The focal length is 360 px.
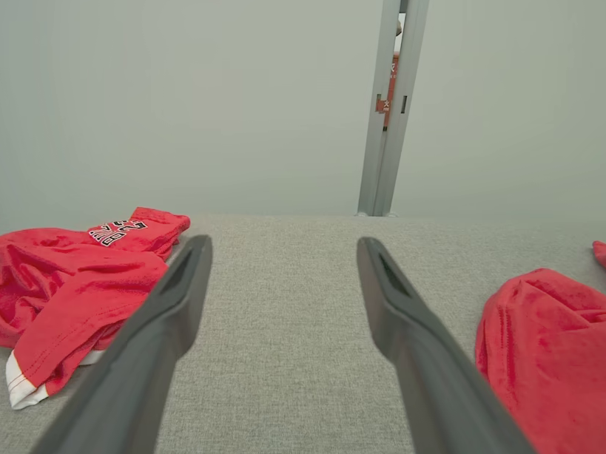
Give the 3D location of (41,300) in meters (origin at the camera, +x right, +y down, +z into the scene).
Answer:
(-0.222, 0.063, 0.283)

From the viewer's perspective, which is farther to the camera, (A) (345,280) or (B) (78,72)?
(B) (78,72)

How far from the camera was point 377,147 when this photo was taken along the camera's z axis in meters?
0.787

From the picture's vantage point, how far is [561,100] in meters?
0.763

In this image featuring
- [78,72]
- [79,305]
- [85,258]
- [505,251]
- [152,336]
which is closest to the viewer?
[152,336]

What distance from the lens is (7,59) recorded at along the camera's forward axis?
0.647 meters

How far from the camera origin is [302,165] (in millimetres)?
792

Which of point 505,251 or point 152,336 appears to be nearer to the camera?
point 152,336

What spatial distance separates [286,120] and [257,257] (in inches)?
16.85

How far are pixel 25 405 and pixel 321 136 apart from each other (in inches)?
26.19

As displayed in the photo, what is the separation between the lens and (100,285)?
28.4 centimetres

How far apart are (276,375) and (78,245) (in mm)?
264

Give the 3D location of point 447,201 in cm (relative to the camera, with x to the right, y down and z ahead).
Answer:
(32.8, -5.9, 85.3)

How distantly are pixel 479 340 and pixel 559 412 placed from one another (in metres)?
0.073

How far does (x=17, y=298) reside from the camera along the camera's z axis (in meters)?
0.289

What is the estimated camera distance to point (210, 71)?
0.690 metres

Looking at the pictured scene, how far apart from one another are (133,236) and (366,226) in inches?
11.68

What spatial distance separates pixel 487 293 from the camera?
0.364 meters

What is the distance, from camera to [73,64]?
2.177 ft

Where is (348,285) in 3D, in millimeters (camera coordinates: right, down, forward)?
(45, 58, 363)

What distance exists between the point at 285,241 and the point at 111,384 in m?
0.384

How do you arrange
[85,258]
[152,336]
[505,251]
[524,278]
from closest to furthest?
1. [152,336]
2. [85,258]
3. [524,278]
4. [505,251]

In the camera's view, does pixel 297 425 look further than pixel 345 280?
No
